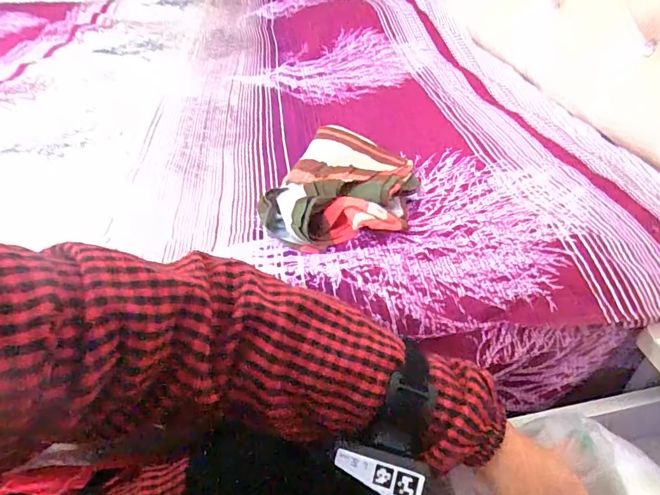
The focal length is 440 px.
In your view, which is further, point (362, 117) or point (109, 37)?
point (109, 37)

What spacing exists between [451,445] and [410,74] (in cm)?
78.2

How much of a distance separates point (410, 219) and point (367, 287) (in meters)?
0.139

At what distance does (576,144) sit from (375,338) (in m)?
0.467

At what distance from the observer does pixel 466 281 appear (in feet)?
1.420

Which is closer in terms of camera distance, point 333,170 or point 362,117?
point 333,170

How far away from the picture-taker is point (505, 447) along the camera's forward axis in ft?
1.009

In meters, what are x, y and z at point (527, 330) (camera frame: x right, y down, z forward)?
(0.189, 0.080, 0.407)

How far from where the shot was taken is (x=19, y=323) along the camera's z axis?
192mm

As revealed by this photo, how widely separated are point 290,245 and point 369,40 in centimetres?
71.3

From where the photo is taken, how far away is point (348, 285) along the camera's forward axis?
426mm

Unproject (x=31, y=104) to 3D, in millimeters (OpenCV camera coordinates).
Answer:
(-592, -284, 903)

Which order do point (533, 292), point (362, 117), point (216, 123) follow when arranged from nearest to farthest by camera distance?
1. point (533, 292)
2. point (216, 123)
3. point (362, 117)

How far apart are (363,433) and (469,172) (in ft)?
1.321

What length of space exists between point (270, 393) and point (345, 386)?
0.049 meters

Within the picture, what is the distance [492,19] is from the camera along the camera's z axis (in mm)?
962

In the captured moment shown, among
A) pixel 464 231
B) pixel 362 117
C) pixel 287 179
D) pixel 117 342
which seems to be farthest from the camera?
pixel 362 117

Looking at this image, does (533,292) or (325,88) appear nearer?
(533,292)

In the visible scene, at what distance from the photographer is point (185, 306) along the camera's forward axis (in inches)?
9.87

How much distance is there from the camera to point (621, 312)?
403mm

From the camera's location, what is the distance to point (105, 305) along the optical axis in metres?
0.219

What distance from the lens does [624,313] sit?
1.319 ft

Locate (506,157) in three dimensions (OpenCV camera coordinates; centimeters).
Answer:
(24.9, -12.6, 60.1)
